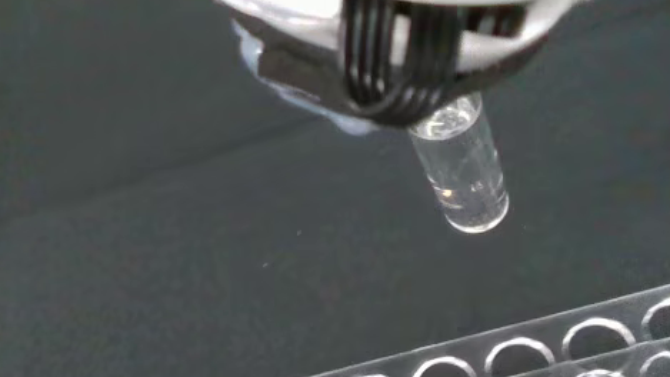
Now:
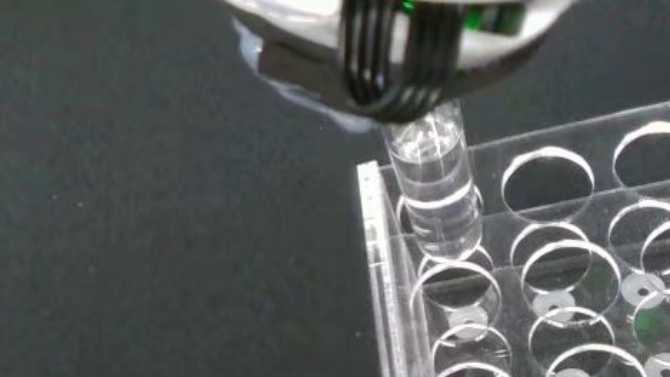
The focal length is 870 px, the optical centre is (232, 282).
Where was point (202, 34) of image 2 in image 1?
[145, 264]
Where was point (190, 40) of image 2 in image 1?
[136, 268]
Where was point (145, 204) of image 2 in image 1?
out of view
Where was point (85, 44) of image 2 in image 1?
[52, 272]
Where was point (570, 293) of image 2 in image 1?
out of view
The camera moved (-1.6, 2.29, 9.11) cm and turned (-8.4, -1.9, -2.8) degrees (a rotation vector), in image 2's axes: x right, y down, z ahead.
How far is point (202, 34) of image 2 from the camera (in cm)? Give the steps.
In image 1: (145, 264)
Lens distortion: small
Corrected for the turn = (145, 264) rotated by (8.4, 1.9, 2.8) degrees = (177, 132)
Shift in y = 132 - 34 = 98 px
Pixels from centre = 132 - 282 = -150 px
Depth = (focal length * move down - pixels from centre * move ahead) / shift = (870 * 2.29 - (-150) * 9.11) / 98 = (1992.3 - (-1366.5)) / 98 = 3358.8 / 98 = 34.3 cm
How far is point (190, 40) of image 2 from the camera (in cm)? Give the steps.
In image 1: (136, 268)
Lens distortion: small
Corrected for the turn = (136, 268) rotated by (8.4, 1.9, 2.8) degrees = (168, 135)
Shift in y = 135 - 40 = 95 px
Pixels from centre = 135 - 282 = -147 px
Depth = (focal length * move down - pixels from centre * move ahead) / shift = (870 * 2.29 - (-147) * 9.11) / 95 = (1992.3 - (-1339.17)) / 95 = 3331.47 / 95 = 35.1 cm
